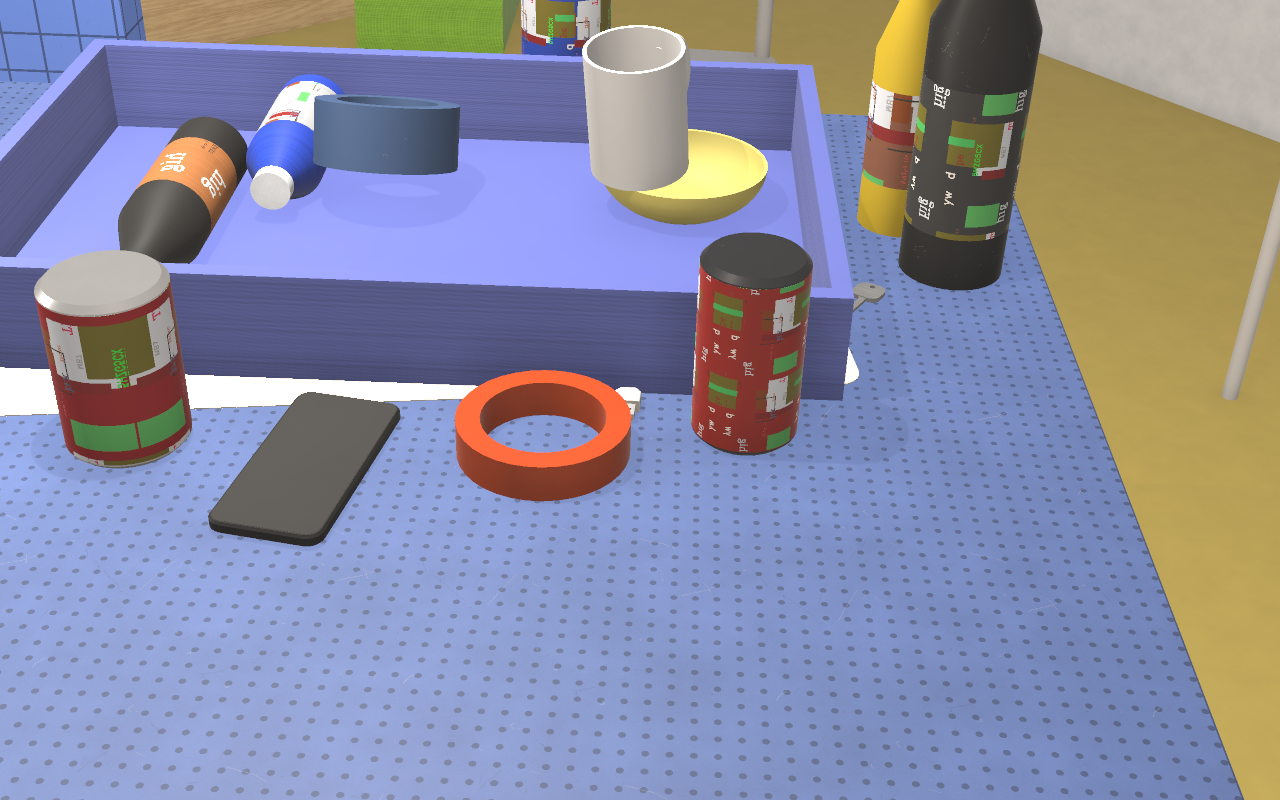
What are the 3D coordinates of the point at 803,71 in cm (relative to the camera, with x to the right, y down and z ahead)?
(13.5, -27.1, 128.8)

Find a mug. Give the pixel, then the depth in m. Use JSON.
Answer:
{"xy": [637, 106], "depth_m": 1.119}

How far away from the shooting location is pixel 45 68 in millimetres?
2403

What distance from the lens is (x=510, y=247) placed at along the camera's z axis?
116.6cm

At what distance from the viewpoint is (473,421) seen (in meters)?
0.931

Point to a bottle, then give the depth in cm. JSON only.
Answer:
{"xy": [288, 144], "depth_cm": 118.6}

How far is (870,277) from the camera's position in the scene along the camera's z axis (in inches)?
45.21

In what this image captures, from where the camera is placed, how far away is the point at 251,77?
4.291 feet

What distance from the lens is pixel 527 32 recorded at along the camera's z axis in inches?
51.74

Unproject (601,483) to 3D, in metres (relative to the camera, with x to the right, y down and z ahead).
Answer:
(-0.023, 0.049, 0.917)

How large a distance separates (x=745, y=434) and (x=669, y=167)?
0.976 ft

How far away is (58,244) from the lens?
1151 mm

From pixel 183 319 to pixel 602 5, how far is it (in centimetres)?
49.2

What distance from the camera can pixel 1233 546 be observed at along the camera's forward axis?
2.386 meters

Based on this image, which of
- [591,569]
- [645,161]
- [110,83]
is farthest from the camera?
[110,83]

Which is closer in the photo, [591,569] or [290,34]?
[591,569]

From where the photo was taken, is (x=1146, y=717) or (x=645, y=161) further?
(x=645, y=161)

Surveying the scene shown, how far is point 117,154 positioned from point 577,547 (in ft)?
2.099

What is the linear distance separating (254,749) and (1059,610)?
1.383 ft
